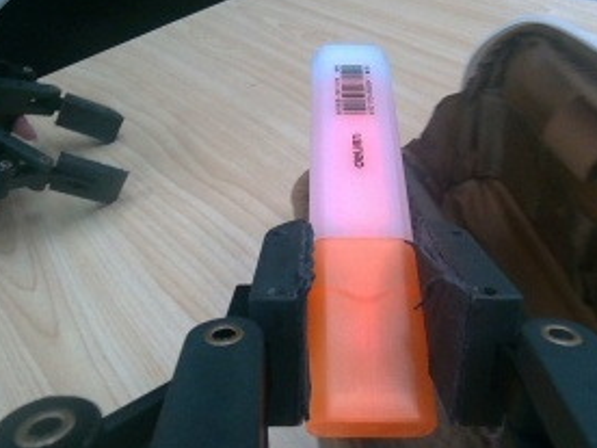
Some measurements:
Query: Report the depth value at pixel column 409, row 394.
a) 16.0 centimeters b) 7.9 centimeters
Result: b)
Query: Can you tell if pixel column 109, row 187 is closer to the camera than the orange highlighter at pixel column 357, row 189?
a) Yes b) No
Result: b)
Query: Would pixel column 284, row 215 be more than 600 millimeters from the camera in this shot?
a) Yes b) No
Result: b)
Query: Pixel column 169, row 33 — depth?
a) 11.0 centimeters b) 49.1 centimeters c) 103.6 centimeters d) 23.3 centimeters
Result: b)
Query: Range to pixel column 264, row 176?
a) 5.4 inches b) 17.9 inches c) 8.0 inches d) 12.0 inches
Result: d)
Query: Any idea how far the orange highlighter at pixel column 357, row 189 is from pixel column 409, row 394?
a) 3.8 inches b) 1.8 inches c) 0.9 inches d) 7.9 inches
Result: b)
